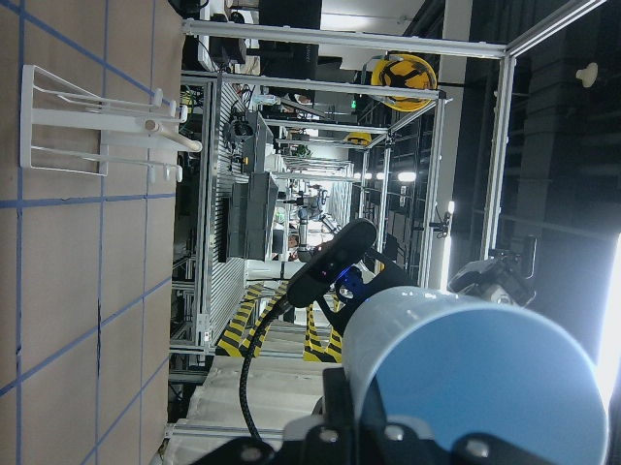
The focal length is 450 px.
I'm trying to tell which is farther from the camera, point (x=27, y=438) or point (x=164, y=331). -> Point (x=164, y=331) is deeper.
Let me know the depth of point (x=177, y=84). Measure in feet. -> About 4.0 feet.
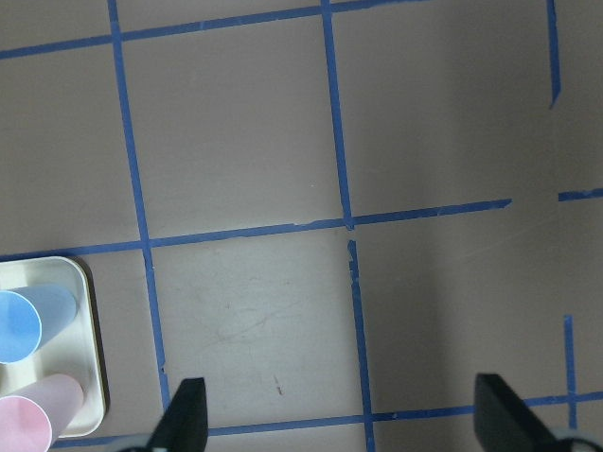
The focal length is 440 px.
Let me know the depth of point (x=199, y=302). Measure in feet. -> About 1.7 feet.
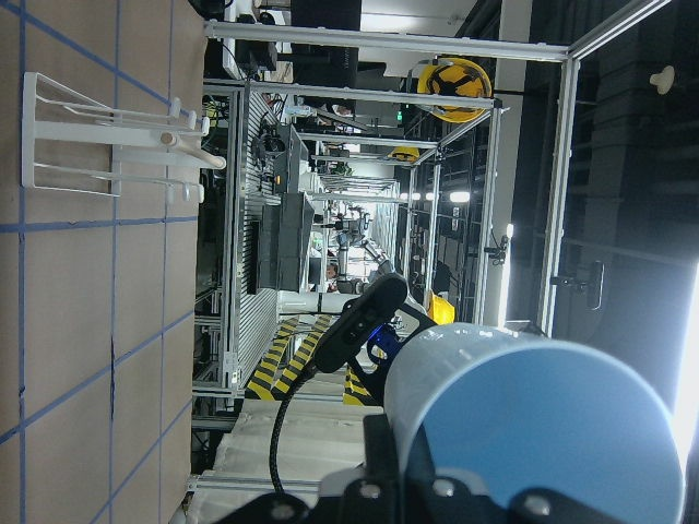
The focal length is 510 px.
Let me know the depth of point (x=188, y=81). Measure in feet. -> About 3.7 feet.
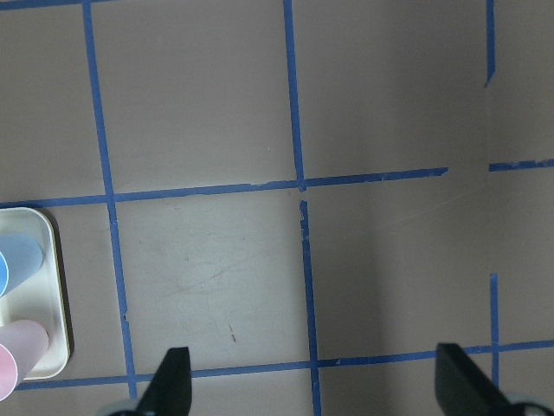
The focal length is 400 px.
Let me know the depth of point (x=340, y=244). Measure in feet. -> About 1.7 feet.
